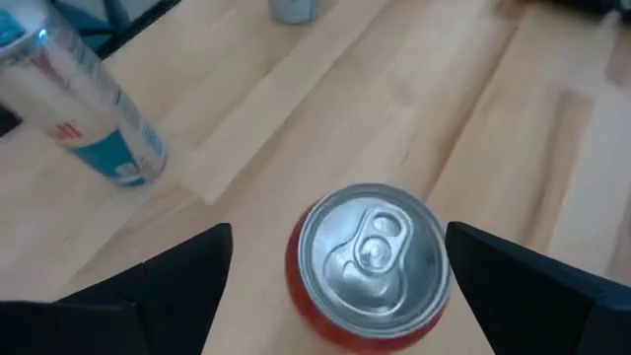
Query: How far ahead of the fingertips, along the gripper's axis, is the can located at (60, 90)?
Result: 0.075 m
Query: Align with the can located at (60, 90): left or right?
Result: Left
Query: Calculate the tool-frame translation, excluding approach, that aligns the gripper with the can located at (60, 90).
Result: Left 0.142 m, up 0.041 m
